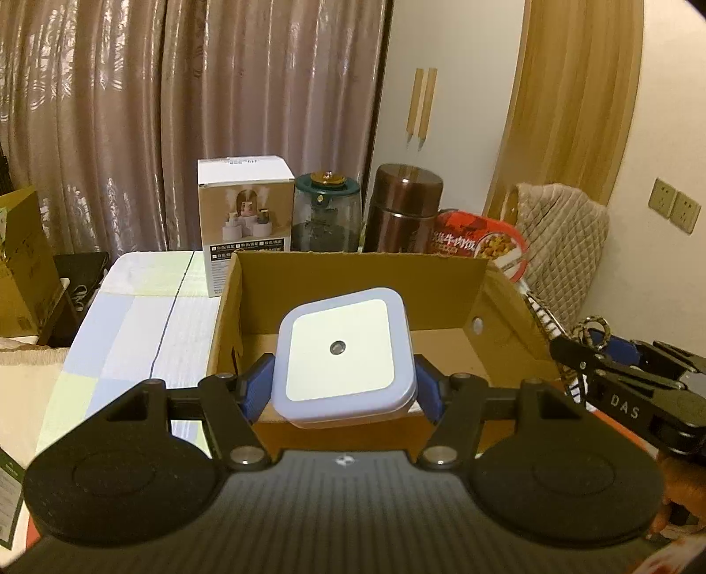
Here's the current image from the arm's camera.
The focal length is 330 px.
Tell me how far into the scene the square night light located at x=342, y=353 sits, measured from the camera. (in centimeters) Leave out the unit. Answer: 13.5
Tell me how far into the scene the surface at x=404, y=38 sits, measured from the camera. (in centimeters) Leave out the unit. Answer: 92.7
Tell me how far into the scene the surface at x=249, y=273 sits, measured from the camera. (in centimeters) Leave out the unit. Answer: 37.6
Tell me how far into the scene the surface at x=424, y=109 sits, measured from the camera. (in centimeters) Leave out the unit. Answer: 85.5
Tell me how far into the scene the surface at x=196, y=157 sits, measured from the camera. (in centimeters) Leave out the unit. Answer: 116.8
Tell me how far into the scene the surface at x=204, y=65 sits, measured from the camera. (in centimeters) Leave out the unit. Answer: 96.7
